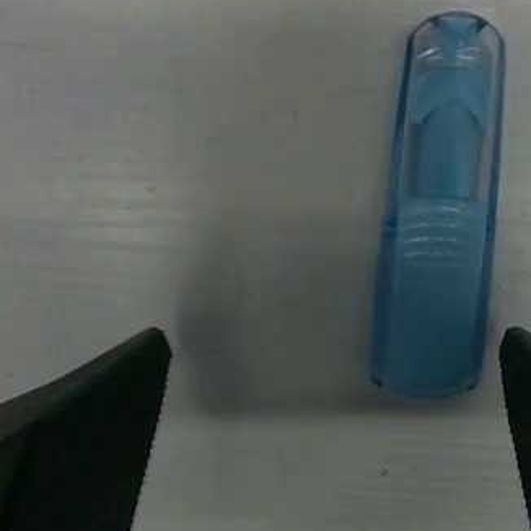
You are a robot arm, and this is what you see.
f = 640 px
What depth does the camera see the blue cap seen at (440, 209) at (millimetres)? 133
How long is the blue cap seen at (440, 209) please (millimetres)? 83
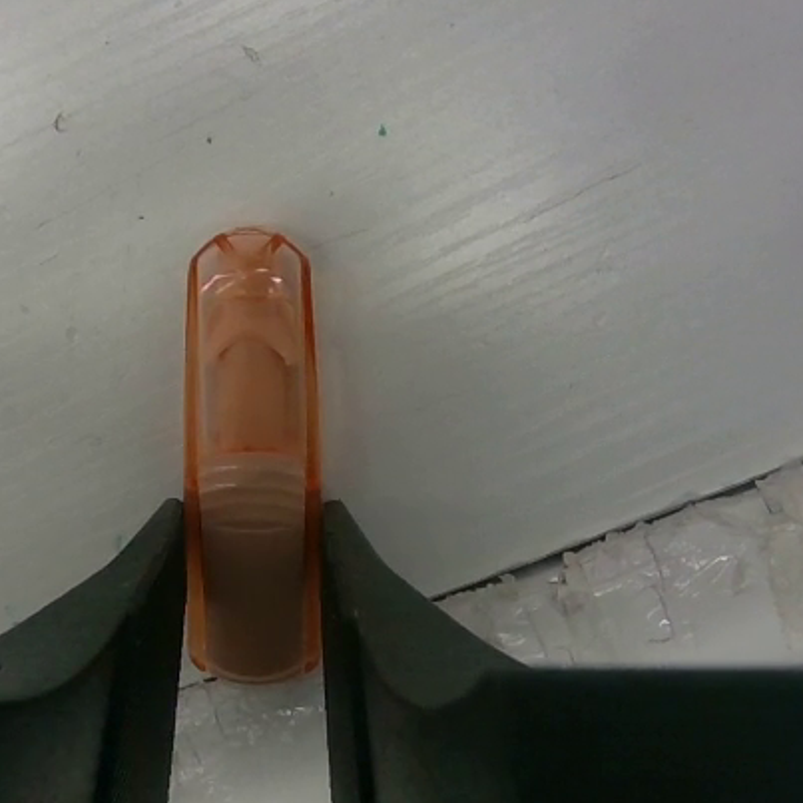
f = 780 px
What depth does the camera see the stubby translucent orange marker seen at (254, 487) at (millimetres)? 136
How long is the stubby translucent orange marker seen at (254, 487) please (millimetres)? 83
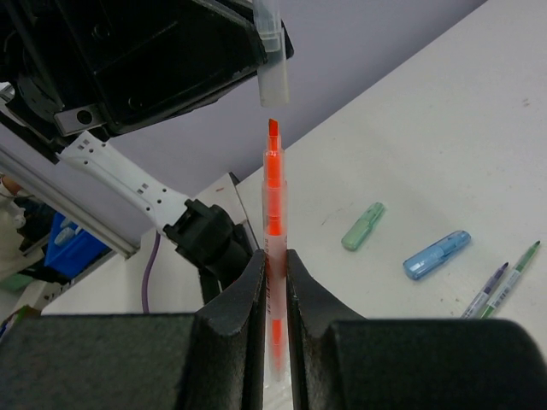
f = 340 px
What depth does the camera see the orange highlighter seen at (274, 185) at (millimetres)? 129
